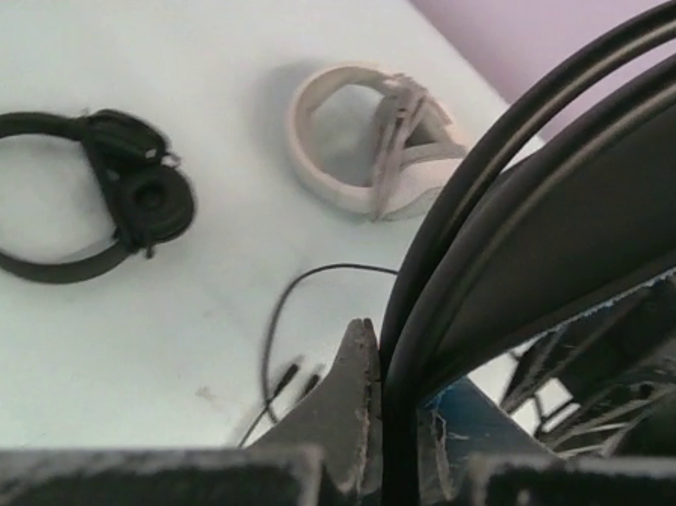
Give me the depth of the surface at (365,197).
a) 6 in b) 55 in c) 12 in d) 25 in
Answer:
d) 25 in
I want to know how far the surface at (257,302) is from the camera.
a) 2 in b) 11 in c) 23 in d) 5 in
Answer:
c) 23 in
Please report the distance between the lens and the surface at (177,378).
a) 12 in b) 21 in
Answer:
b) 21 in
